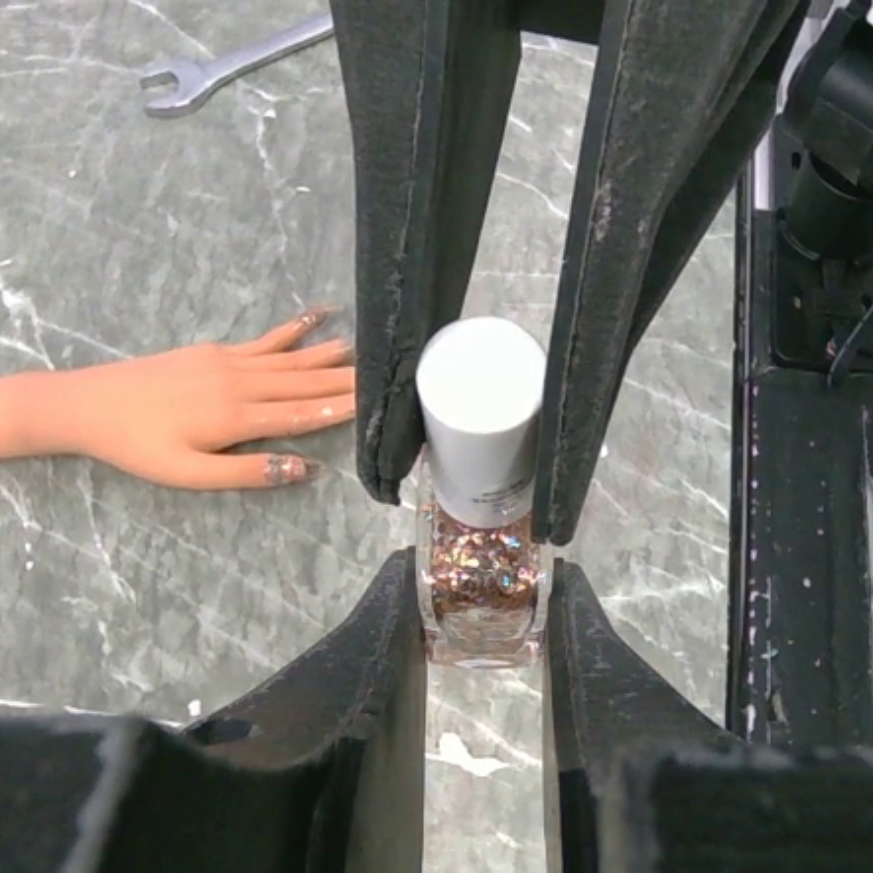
- Moving a pointer rightward across the image, is the silver spanner reached after the bottle at 481,556?
- no
- Trimming one side off the image so that the silver spanner is cut out, which side goes, the left or right?
- left
- To focus on the silver spanner instead of the bottle at 481,556, should a photographer set the lens farther or nearer?
- farther
- Suppose you skip the silver spanner except when it is farther from the camera than the white cap at 481,373. Do you skip the silver spanner?
- no
